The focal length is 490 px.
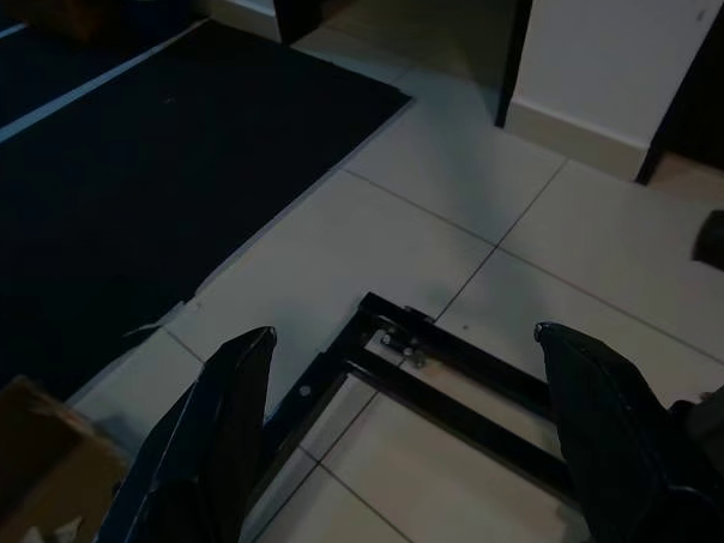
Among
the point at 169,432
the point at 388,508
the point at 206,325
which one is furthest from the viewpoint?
the point at 206,325

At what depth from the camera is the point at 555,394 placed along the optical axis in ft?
0.343

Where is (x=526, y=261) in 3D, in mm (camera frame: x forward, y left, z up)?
(964, -328, 19)

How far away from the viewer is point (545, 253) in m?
0.972

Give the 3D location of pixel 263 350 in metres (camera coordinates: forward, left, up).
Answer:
(0.103, 0.021, -0.017)

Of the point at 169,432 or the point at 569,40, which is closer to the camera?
the point at 169,432

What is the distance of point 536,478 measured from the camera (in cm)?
64.3

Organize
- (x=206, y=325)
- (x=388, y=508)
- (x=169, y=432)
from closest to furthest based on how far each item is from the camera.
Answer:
(x=169, y=432) < (x=388, y=508) < (x=206, y=325)

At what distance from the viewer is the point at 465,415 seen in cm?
69.6

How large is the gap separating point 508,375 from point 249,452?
26.93 inches

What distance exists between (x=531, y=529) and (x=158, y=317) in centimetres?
74.9

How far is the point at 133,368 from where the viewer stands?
2.950 ft

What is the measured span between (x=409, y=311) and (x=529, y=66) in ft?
2.101

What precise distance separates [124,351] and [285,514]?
0.433 meters

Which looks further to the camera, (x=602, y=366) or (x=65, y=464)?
(x=65, y=464)

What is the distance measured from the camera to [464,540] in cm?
70.7

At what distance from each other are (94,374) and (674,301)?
1.073 metres

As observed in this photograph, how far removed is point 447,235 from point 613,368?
95.0cm

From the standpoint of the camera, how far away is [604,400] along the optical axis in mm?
81

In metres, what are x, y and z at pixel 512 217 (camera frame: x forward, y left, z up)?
(1.033, -0.320, 0.114)

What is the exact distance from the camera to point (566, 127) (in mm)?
1081

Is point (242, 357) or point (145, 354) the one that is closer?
point (242, 357)

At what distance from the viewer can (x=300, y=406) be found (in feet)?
2.291
